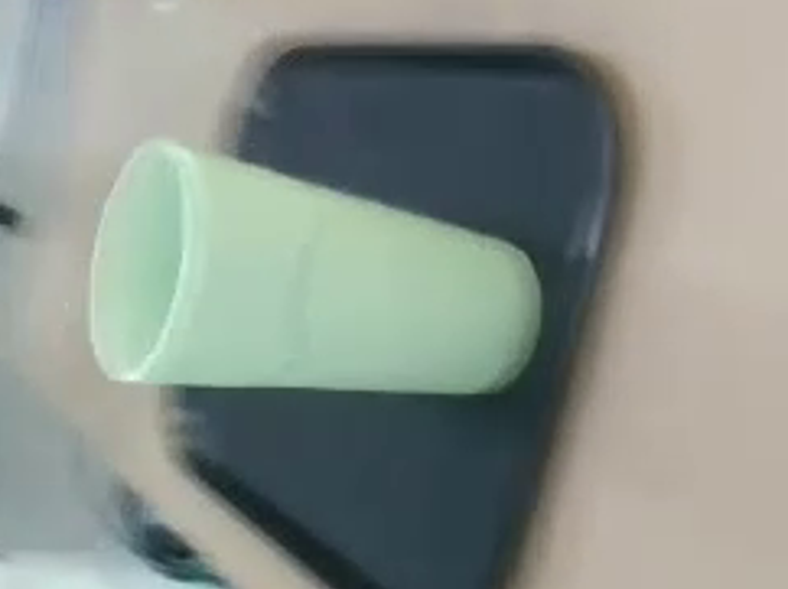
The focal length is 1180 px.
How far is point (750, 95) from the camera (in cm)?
38.2
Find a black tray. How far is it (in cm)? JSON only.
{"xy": [402, 496], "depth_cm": 53.8}
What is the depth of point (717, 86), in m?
0.395
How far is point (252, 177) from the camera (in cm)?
40.3
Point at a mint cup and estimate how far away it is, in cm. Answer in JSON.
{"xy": [236, 274], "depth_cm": 39.2}
